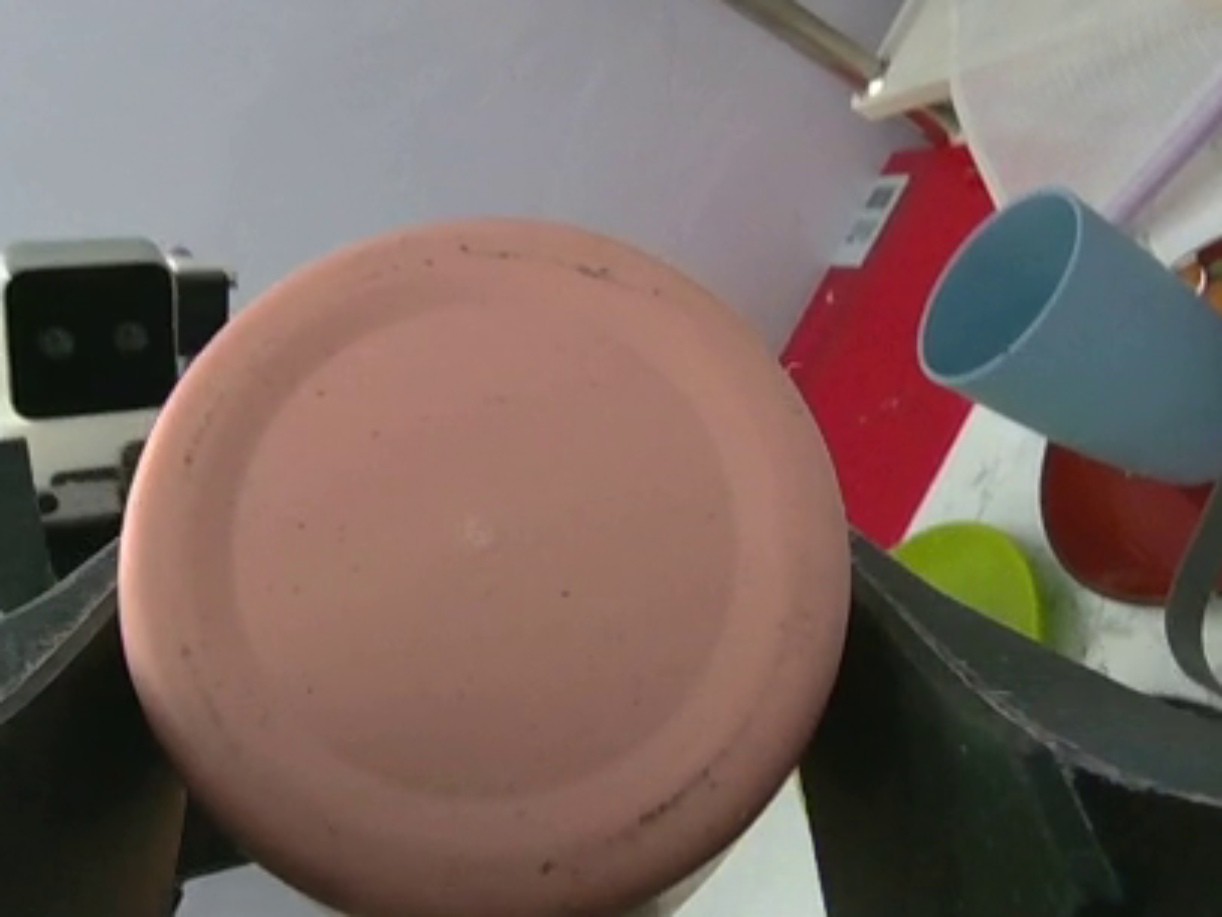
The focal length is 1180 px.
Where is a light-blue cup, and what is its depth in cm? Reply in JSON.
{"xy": [1057, 324], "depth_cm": 37.4}
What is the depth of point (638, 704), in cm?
8.8
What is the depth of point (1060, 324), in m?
0.374
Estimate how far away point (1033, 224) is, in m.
0.426
